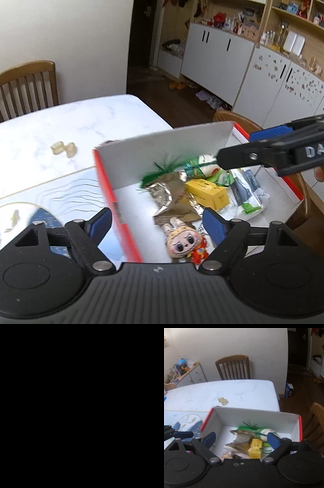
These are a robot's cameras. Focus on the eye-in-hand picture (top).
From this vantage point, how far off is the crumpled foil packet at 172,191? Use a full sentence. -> The range from the camera to the crumpled foil packet at 172,191 is 291 mm.
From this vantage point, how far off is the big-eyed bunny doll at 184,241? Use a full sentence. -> The range from the camera to the big-eyed bunny doll at 184,241 is 243 mm.
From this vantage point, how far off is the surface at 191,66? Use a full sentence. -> The range from the camera to the surface at 191,66 is 2232 mm.
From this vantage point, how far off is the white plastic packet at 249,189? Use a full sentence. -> The range from the camera to the white plastic packet at 249,189 is 296 mm.
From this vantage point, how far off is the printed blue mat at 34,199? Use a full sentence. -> The range from the camera to the printed blue mat at 34,199 is 285 mm.
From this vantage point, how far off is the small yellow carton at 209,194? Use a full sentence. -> The range from the camera to the small yellow carton at 209,194 is 287 mm.
